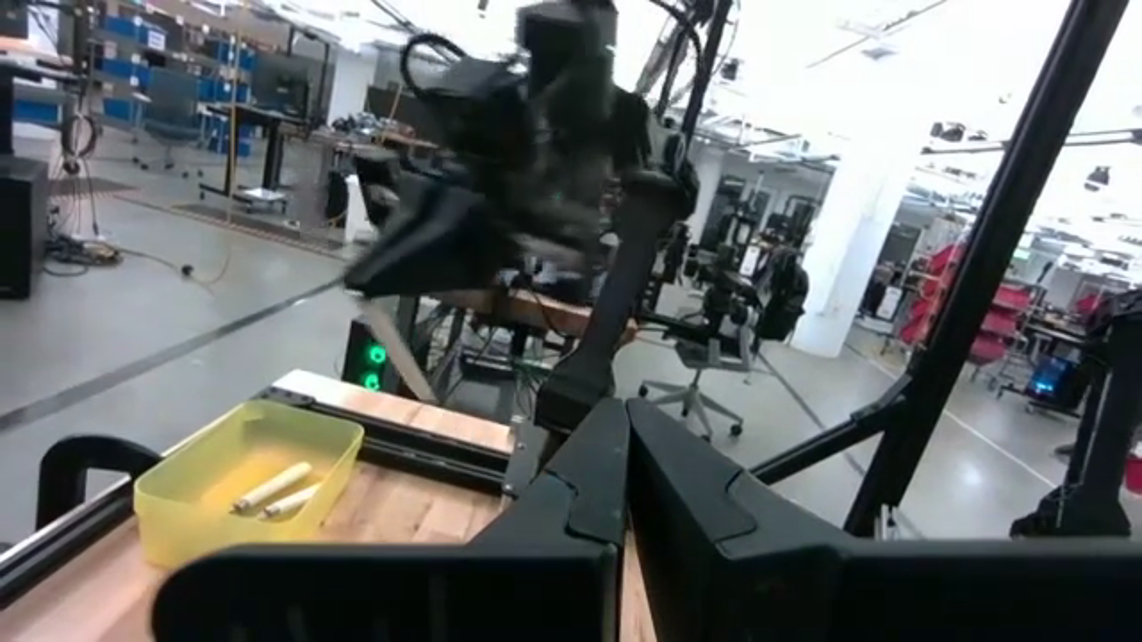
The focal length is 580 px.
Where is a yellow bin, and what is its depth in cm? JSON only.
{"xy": [250, 482], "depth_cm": 57.9}
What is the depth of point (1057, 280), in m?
4.882
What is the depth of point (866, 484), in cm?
66.8
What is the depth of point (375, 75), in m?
5.099
